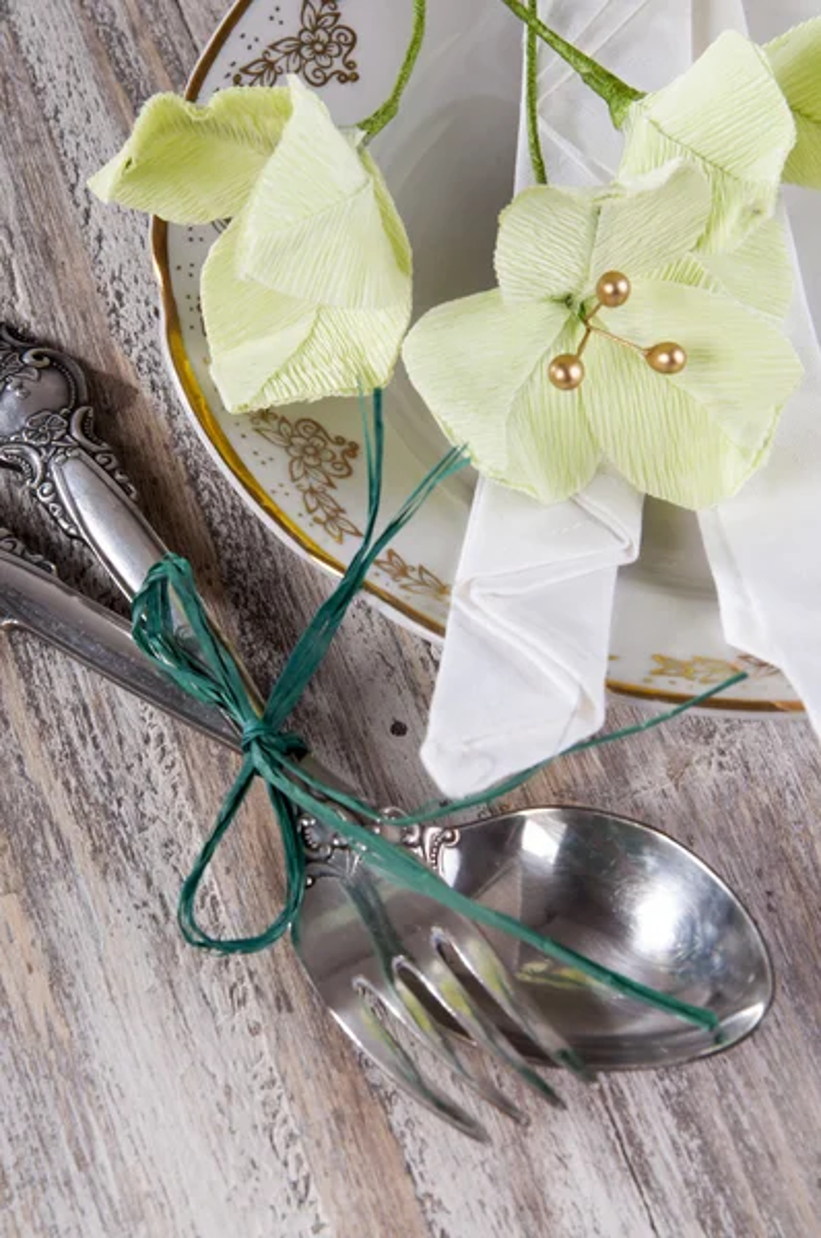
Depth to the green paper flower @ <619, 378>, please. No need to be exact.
33 cm, roughly.
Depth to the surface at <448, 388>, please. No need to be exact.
33 cm, roughly.
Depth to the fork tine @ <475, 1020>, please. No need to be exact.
38 cm, roughly.
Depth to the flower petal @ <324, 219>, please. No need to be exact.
32 cm, roughly.
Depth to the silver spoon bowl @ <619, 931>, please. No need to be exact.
39 cm, roughly.
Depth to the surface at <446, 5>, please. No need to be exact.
38 cm, roughly.
